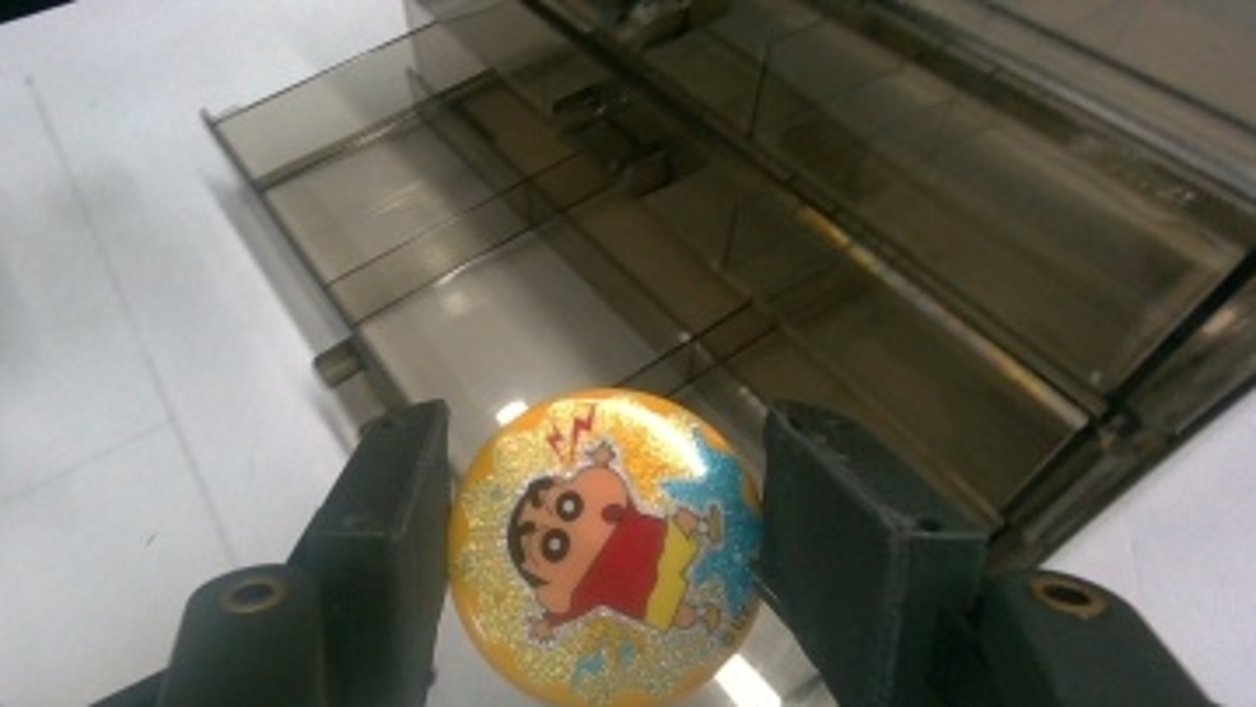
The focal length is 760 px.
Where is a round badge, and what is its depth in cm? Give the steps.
Location: (607, 530)
Edge pixels: (453, 551), (757, 551)
Size in the image = 757 - 453 = 304 px
Real size ~ 3.5 cm
Distance = focal length * real size / size in the image = 760 * 3.5 / 304 = 8.8 cm
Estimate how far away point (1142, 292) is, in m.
0.09
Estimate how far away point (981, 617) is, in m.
0.07
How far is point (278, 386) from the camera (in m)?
0.20
